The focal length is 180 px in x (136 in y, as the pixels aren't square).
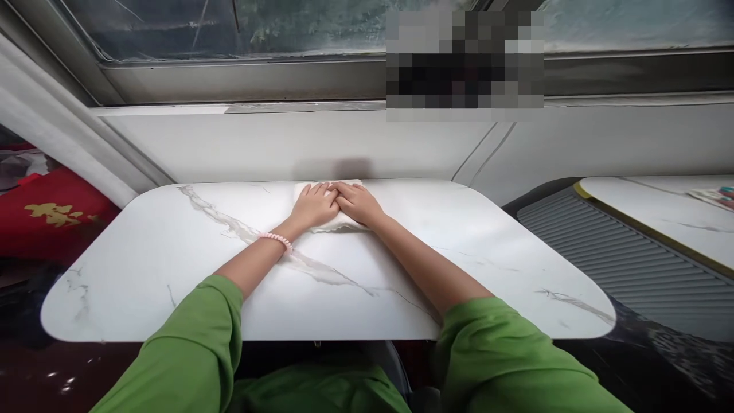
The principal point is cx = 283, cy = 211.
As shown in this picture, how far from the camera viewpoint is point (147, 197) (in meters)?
0.44

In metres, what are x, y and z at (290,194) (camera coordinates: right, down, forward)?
(0.016, -0.051, 0.423)

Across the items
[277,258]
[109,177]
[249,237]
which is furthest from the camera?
[109,177]

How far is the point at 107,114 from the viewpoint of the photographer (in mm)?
368

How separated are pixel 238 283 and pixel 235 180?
1.135 ft

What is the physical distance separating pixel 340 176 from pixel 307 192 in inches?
5.92

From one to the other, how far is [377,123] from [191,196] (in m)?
0.50

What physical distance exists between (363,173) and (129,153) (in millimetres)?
560

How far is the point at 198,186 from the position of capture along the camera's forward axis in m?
0.47

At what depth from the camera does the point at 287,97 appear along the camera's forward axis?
16.09 inches

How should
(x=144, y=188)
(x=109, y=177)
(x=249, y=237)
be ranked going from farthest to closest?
(x=144, y=188)
(x=109, y=177)
(x=249, y=237)

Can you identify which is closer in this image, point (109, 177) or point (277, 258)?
point (277, 258)

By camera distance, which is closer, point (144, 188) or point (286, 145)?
point (286, 145)

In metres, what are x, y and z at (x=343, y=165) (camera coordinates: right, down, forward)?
(0.152, -0.153, 0.462)

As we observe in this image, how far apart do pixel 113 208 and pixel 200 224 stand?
0.693ft

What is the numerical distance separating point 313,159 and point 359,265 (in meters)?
0.33

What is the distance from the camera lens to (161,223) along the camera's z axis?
15.00 inches

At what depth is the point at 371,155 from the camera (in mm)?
459

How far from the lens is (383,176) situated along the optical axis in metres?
0.48

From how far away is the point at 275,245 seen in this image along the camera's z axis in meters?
0.27

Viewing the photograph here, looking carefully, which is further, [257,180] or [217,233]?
[257,180]

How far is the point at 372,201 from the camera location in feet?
1.15

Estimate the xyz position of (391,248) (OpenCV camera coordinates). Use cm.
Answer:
(16.8, 7.8, 28.5)
